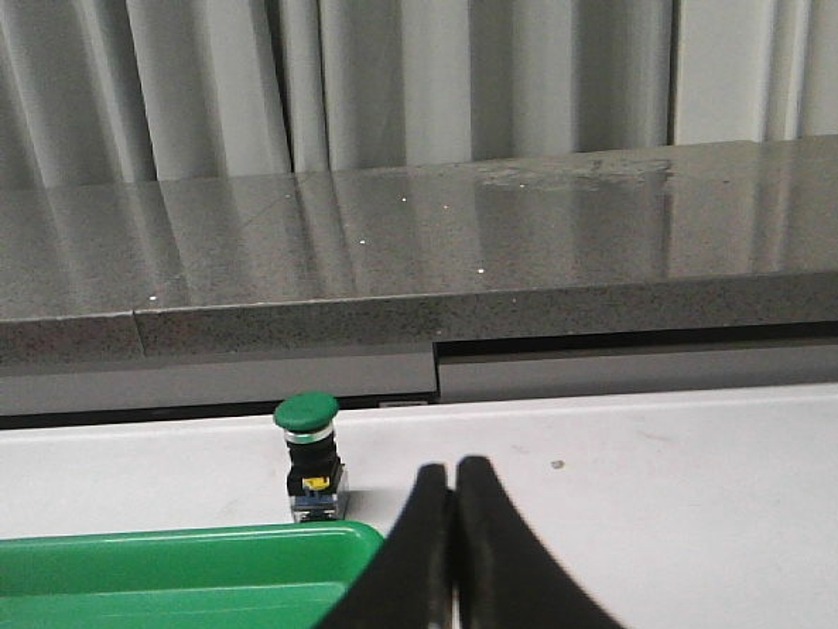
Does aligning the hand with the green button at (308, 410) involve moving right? No.
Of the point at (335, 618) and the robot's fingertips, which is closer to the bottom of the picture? The point at (335, 618).
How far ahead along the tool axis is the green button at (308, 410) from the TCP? ~27.1 cm.
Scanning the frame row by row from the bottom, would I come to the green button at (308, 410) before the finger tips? No.
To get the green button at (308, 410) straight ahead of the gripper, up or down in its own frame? Down.
